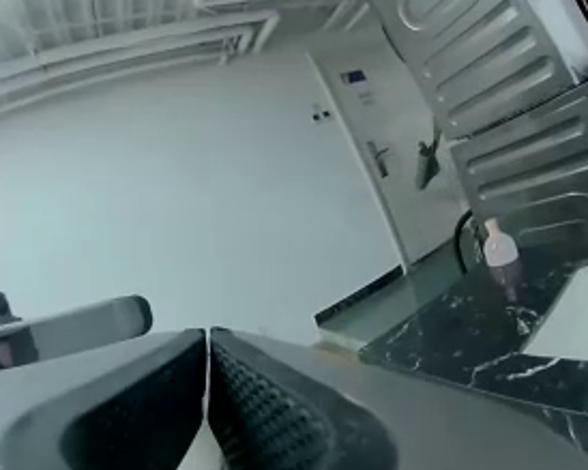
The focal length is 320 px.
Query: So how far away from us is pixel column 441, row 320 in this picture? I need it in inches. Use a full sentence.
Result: In this image, the depth of pixel column 441, row 320 is roughly 26.4 in.
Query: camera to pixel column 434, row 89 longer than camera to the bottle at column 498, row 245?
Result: yes
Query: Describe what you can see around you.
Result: The view is tilted, with your two dark gripper fingers at the bottom in front of a large pale wall. On the right there is a dark marble-look counter with a pale bottle on it, next to grey panels with raised ribs. A door with a lever handle is in the background, and pipes run along the ceiling at the top left.
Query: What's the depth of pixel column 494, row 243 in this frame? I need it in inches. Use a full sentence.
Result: Pixel column 494, row 243 is at a depth of 31.1 in.
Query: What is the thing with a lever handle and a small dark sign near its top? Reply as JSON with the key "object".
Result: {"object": "door"}
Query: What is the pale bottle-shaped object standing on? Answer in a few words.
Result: A dark, white-veined marble-look countertop.
